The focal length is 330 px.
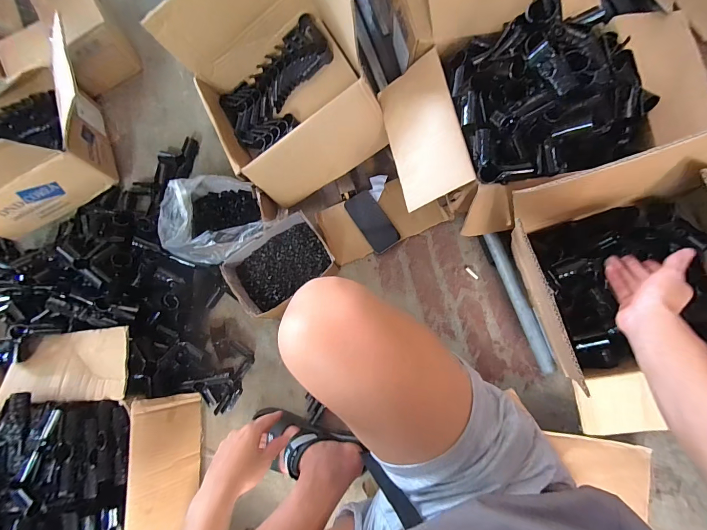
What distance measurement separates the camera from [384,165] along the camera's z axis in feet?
2.620

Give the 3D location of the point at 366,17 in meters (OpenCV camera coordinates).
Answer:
(0.034, -0.630, 0.843)

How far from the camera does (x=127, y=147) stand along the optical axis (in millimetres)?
885

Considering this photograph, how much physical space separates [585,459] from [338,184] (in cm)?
73.1

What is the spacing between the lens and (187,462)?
67.7 cm

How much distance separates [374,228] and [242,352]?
0.412 meters

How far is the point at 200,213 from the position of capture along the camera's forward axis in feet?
2.507

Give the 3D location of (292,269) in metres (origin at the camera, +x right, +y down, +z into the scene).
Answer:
(-0.135, 0.010, 0.734)

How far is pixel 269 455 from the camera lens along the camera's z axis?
0.491 metres

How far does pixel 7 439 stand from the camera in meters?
0.614

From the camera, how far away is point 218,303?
30.11 inches

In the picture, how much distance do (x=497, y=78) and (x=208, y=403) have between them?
2.701 feet

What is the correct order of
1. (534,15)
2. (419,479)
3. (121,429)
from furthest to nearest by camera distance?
1. (121,429)
2. (534,15)
3. (419,479)

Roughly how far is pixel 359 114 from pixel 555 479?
65.5cm

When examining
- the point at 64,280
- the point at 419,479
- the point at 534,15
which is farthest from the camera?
the point at 64,280

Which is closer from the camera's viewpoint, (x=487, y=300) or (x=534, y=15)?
(x=534, y=15)

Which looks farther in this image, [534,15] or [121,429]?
[121,429]

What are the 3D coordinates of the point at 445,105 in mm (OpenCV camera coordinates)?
(161, -278, 578)

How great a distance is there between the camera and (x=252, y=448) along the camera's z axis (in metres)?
0.472

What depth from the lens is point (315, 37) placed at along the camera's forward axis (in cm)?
74.2

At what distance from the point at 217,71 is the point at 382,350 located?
757 millimetres

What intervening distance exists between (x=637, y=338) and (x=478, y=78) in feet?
1.430

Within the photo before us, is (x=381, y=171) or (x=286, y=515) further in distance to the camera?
(x=381, y=171)
